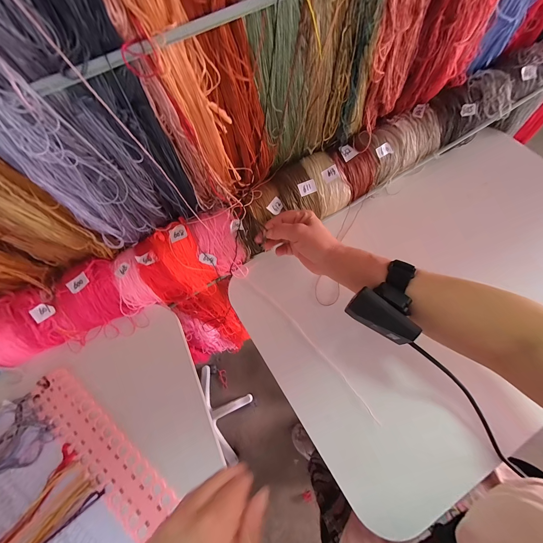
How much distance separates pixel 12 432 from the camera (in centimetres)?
33.1

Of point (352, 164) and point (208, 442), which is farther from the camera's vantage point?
point (352, 164)

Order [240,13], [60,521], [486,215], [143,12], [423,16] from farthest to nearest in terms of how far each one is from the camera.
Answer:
[486,215], [60,521], [423,16], [240,13], [143,12]

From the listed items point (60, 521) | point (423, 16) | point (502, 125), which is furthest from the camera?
point (502, 125)

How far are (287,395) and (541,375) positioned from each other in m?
0.25

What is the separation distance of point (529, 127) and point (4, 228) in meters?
0.82

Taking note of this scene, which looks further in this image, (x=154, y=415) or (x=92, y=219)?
(x=154, y=415)

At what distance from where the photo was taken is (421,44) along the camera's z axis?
292mm

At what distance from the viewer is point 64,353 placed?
363 mm

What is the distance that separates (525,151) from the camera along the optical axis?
46.1 centimetres

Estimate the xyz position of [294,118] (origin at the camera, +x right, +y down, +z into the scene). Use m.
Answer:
(0.029, -0.189, 0.313)

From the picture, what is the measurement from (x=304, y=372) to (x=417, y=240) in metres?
0.70

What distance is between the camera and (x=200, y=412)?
327mm

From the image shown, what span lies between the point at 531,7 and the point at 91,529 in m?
0.86

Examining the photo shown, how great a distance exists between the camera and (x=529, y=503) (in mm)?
202

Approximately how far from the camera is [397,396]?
12.83 inches

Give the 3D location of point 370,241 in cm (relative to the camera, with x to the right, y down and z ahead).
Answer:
(37.4, -11.4, 95.7)

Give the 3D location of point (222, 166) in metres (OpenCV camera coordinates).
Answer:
(-0.061, -0.132, 0.315)

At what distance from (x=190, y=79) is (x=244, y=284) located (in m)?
0.26

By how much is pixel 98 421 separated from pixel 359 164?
0.51 m

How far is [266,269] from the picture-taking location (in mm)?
401

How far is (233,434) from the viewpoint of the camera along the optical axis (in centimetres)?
112.0
